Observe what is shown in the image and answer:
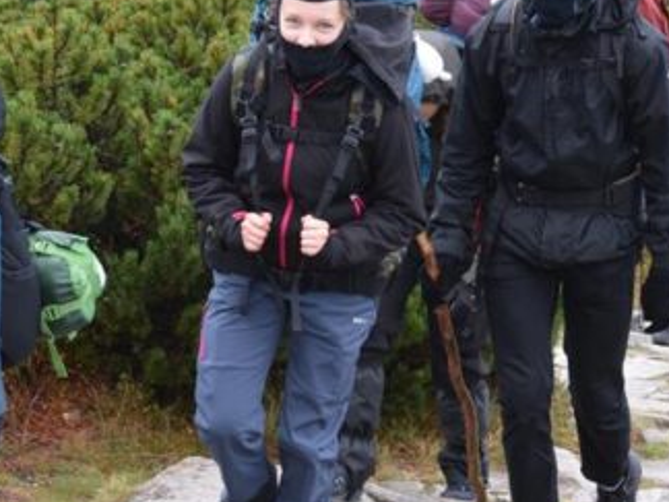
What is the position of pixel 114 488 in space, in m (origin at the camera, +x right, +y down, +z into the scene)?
(-1.00, 1.08, 6.34)

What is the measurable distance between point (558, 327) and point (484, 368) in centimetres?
151

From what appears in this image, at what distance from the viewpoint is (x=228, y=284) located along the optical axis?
14.3ft

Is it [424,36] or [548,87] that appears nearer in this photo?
[548,87]

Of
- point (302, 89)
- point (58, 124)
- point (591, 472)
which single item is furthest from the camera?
point (58, 124)

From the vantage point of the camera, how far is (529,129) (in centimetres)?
447

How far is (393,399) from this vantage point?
704cm

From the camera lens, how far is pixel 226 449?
4.33m

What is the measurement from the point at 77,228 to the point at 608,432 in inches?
120

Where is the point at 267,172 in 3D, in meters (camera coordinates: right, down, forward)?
(-0.21, -0.24, 4.21)

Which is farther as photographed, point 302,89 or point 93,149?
point 93,149

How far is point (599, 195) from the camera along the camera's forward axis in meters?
4.51

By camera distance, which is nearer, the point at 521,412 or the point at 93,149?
the point at 521,412

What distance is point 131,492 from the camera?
6323 millimetres

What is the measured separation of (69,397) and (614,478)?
119 inches

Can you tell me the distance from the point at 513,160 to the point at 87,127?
313cm

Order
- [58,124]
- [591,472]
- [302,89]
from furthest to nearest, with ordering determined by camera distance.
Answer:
[58,124] → [591,472] → [302,89]

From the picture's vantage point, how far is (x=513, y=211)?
4.59 meters

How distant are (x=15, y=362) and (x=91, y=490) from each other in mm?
2663

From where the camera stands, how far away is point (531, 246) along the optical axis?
4524 millimetres

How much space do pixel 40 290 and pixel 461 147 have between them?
1527mm

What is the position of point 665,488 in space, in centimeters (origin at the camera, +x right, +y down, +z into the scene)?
(159, 114, 672)

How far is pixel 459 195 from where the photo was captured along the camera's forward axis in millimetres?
4702
